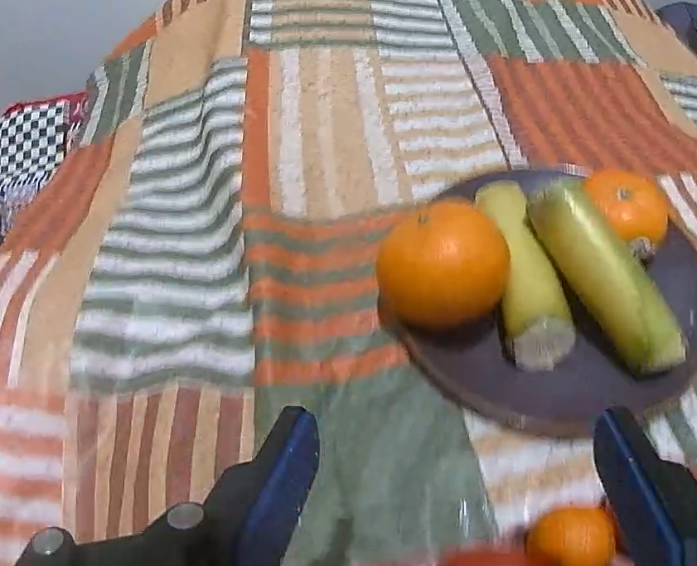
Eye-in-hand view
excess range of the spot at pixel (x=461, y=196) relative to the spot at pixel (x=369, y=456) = 84 mm
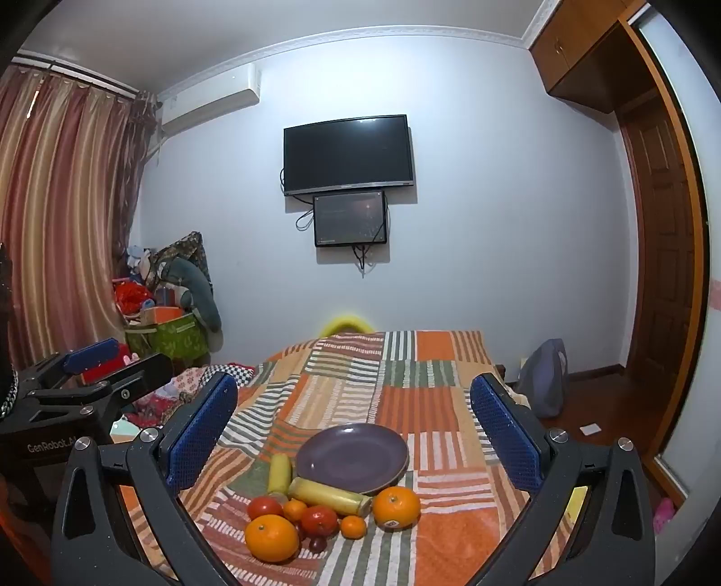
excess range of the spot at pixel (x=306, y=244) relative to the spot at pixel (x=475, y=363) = 836 mm
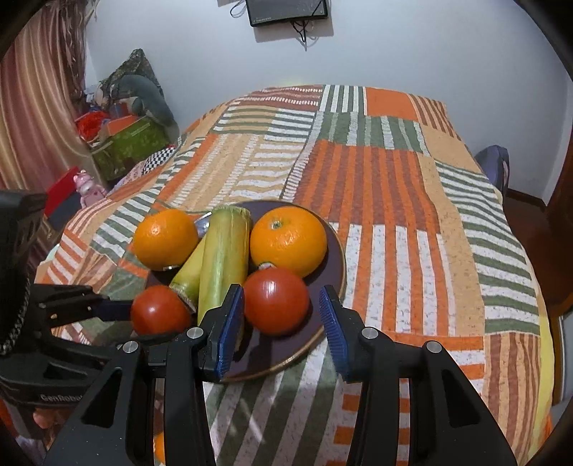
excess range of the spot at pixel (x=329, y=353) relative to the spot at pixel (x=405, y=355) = 72 mm
